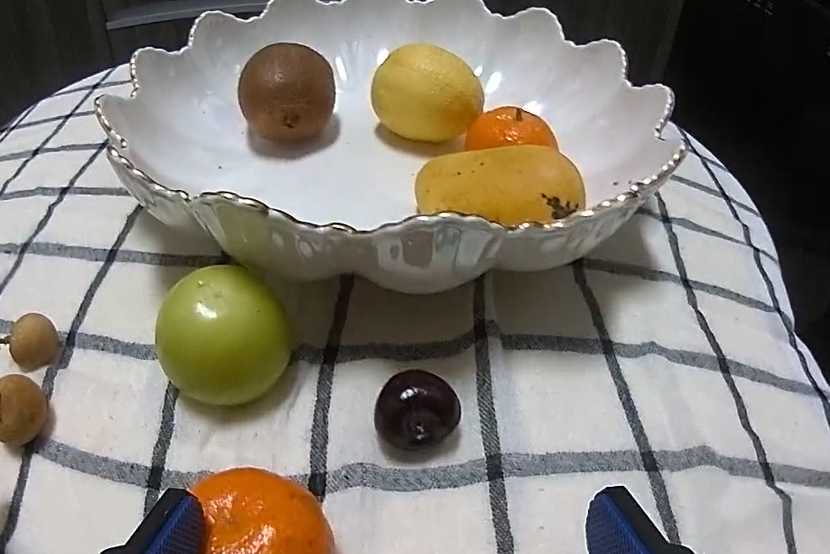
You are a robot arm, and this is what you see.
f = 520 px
**Question:** What's the grasp width for the cherry? [inches] Write numbers in words.
**Answer:** One inch.

**Question:** How much distance separates the camera from the cherry? [inches] Write numbers in words.
**Answer:** Six inches.

**Question:** Hey, which is nearer the camera, the green apple or the tangerine?
**Answer:** The tangerine.

